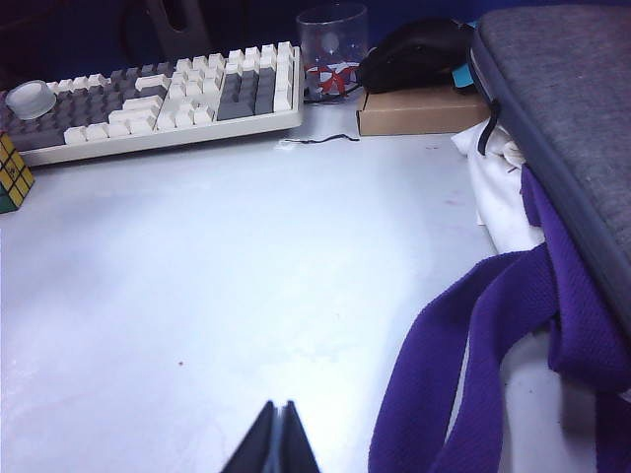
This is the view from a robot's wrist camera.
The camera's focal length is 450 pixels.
> Which is closest to the camera between the point at 192,87 and the point at 259,263? Return JSON.
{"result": "point at 259,263"}
> Please determine how far apart the point at 259,263 and the point at 259,341 are. (Unit: m) Round it. Return JSON.
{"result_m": 0.07}
> what is distance between the point at 72,356 and the point at 192,87
(Unit: m) Round it. Return JSON.
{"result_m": 0.32}
> Would you say the point at 113,98 lies more than 0.3 metres from where the camera is? Return JSON.
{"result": true}
> Assess if the point at 127,77 is at a larger distance from the camera than the point at 72,356. Return JSON.
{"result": true}
> Could you tell me how far apart the point at 429,59 and the point at 113,98 really are, in m? Round it. Return JSON.
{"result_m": 0.34}
> What is the depth value of the point at 429,59, in m? Round it. Return JSON.
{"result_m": 0.43}
